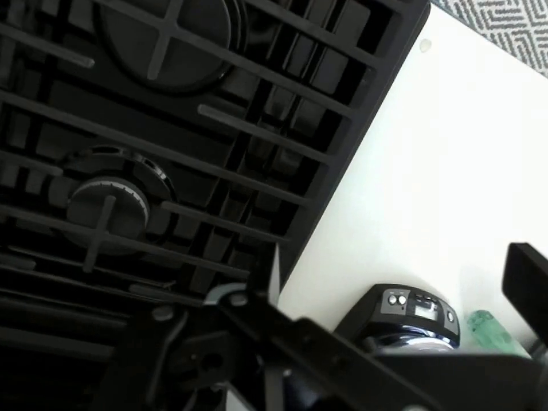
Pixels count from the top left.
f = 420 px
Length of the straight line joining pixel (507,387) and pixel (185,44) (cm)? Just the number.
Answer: 36.1
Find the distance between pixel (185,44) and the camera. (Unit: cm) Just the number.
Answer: 37.2
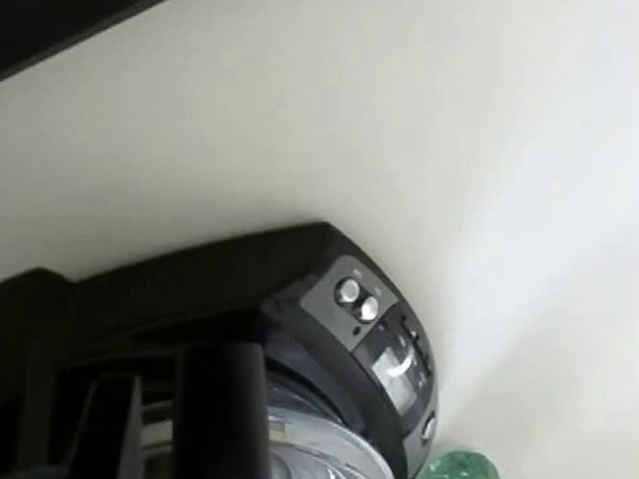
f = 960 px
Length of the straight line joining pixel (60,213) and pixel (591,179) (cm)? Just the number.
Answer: 21.0
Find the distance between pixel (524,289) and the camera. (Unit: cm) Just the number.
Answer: 42.4
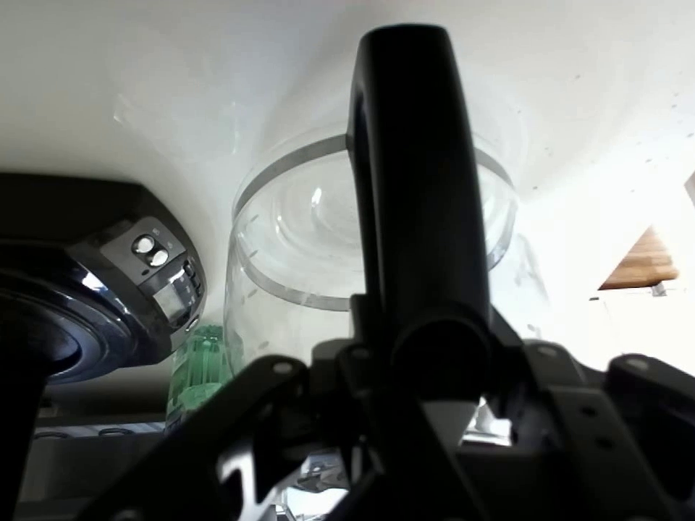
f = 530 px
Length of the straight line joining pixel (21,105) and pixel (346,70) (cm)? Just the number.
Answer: 14.4
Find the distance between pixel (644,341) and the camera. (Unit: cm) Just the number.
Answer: 219.4
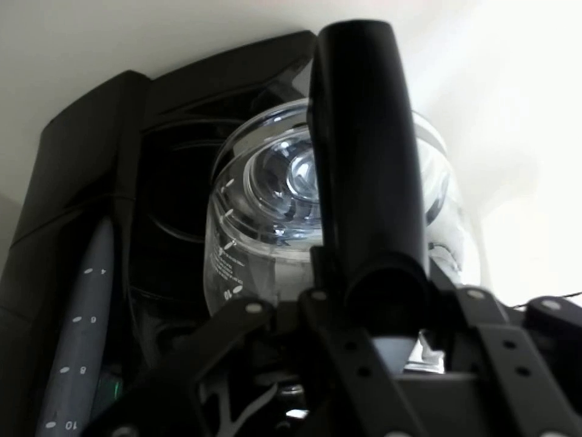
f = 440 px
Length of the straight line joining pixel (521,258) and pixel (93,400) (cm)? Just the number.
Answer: 52.9
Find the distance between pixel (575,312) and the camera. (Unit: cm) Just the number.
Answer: 11.6
